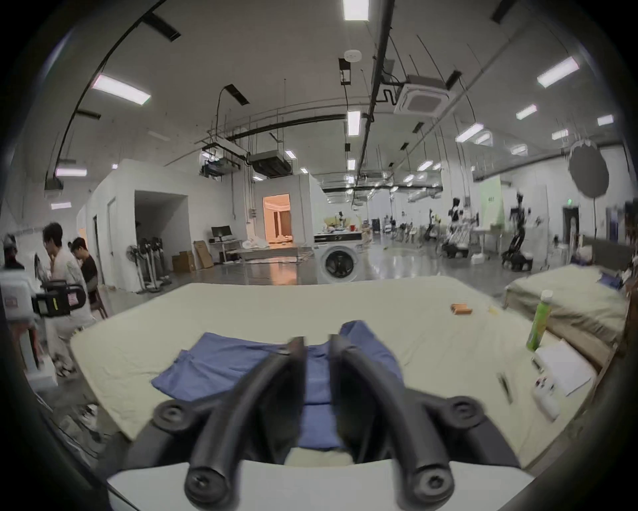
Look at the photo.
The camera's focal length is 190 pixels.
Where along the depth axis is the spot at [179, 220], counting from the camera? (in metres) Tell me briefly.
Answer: Roughly 4.94 meters from the viewpoint.
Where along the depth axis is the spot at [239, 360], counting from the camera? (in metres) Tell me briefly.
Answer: Roughly 0.48 meters from the viewpoint.
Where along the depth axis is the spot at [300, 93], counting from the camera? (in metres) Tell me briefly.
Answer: Roughly 4.55 meters from the viewpoint.
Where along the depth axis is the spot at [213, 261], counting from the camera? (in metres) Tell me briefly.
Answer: Roughly 5.95 meters from the viewpoint.
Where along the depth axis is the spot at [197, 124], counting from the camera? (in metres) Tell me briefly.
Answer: Roughly 5.05 meters from the viewpoint.
